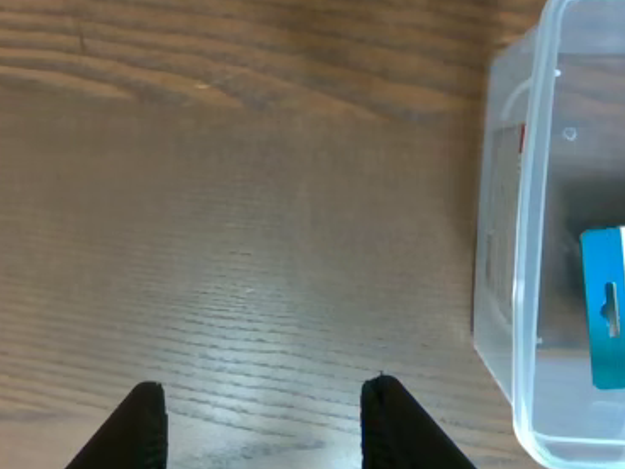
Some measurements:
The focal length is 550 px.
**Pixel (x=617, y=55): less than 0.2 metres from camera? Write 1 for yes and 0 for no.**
0

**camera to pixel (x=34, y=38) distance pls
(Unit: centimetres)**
28.6 centimetres.

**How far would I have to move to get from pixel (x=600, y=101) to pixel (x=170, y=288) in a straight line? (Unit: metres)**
0.252 metres.

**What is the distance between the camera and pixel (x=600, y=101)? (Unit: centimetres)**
29.6 centimetres.

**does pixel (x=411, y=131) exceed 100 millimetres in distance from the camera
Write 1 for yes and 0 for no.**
1

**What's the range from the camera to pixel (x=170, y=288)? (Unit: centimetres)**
30.4 centimetres.

